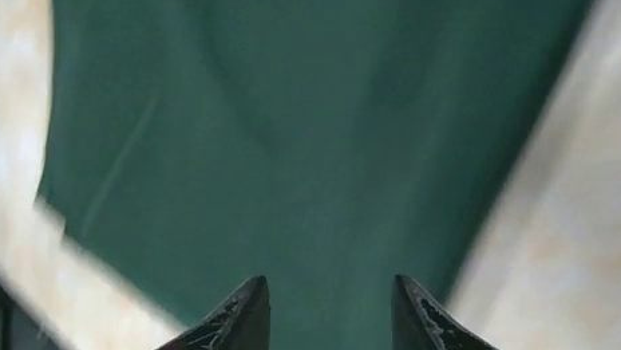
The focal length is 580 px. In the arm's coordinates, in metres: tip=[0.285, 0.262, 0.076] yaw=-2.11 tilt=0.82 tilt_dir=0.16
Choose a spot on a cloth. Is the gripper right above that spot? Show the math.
Cloth: at (315, 28)
Going straight down, the gripper lands at: (437, 224)
Error right in the image ~ -0.049 m
Error up in the image ~ 0.064 m
Image right, in the arm's axes = (cos(yaw), sin(yaw)) = (cos(-2.11), sin(-2.11)) = (-0.513, -0.858)
Image up, in the arm's axes = (-sin(yaw), cos(yaw)) = (0.858, -0.513)
Move = error right * image right + error up * image up = -0.049 * (-0.513, -0.858) + 0.064 * (0.858, -0.513) = (0.080, 0.009) m
Target = tip + move = (0.285, 0.262) + (0.080, 0.009) = (0.365, 0.271) m
Length of the move = sqrt(0.080**2 + 0.009**2) = 0.081 m
Lined up (within 0.02 m)? 0.081 >= 0.02, so no
